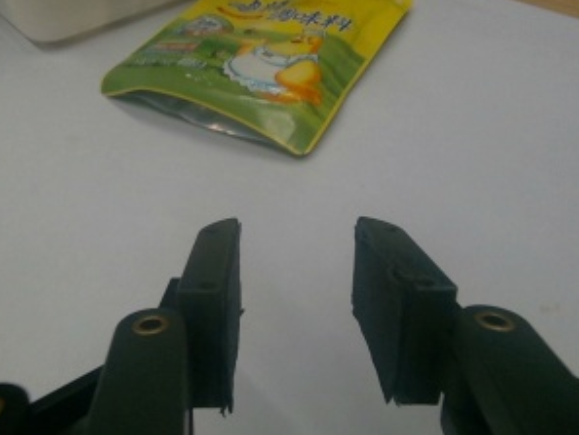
### which is deeper the pouch @ [260, 63] or the point at [386, 412]
Reply in plain English.
Comparing the point at [386, 412] and the pouch @ [260, 63], the more distant object is the pouch @ [260, 63].

### i need the depth for the point at [219, 215]
Reply in plain English.
The distance from the camera to the point at [219, 215] comes out to 19.8 centimetres.

### Less than 5 centimetres from the camera: is that where the point at [195, 276] is?
nope

### Distance between the point at [195, 276] and the pouch @ [260, 63] please
Reply in plain English.
As the crow flies, the point at [195, 276] to the pouch @ [260, 63] is 19.4 centimetres.

### camera to the point at [123, 151] distance pls
Reply in plain English.
In this image, the depth of the point at [123, 151] is roughly 22.7 centimetres.

### Give an estimate of the distance between the point at [219, 215] and the point at [386, 412]. Reply in plain English.
The direct distance between the point at [219, 215] and the point at [386, 412] works out to 10.8 centimetres.

### Camera-to-point at [468, 86] range? Reply in plain English.
By my estimate, the point at [468, 86] is 26.8 centimetres from the camera.

